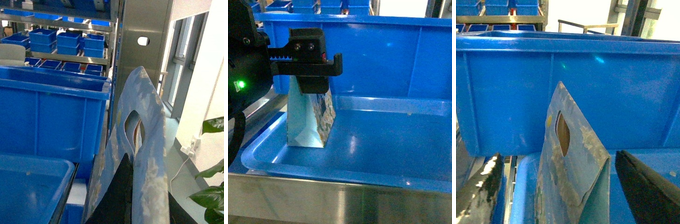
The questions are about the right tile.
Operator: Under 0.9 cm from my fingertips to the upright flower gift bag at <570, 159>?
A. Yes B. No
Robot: B.
